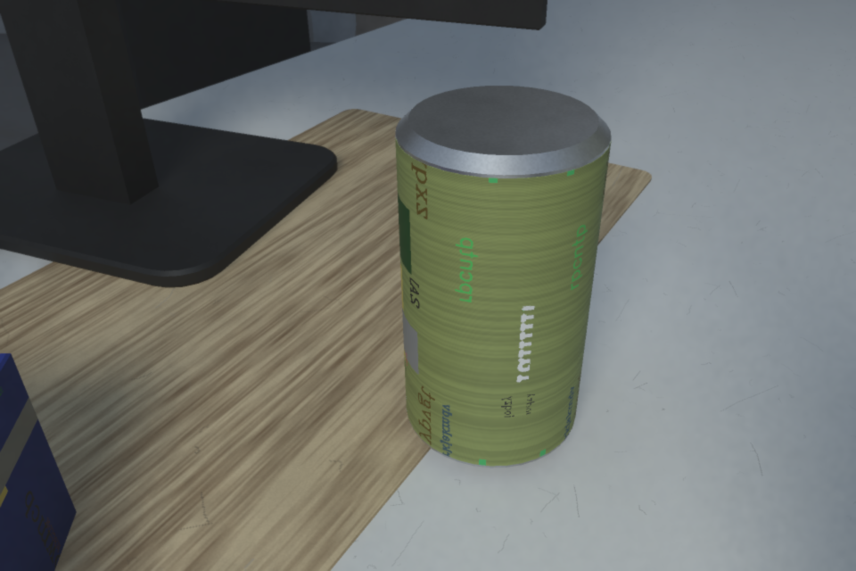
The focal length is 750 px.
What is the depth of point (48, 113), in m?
0.414
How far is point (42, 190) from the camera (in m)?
0.445
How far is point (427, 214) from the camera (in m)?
0.220
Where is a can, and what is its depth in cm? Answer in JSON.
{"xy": [497, 267], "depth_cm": 21.9}
